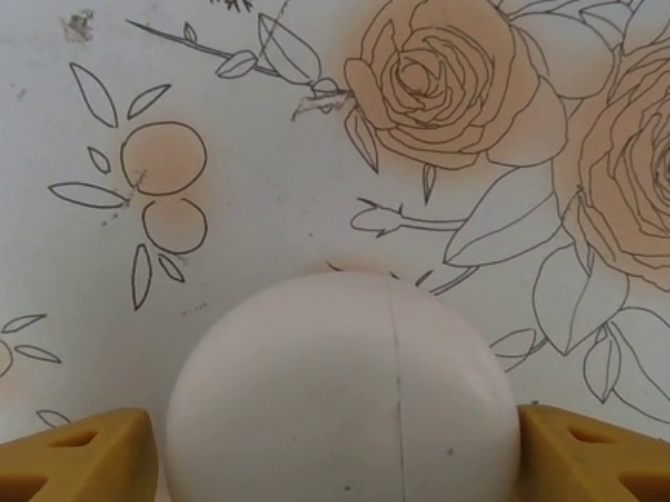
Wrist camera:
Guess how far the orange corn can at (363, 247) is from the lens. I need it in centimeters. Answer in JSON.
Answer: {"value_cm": null}
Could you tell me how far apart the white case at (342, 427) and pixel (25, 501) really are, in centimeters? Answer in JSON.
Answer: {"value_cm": 3.9}
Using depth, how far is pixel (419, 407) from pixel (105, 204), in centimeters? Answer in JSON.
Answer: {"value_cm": 5.4}
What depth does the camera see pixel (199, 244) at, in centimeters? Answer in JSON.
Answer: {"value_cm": 9.2}
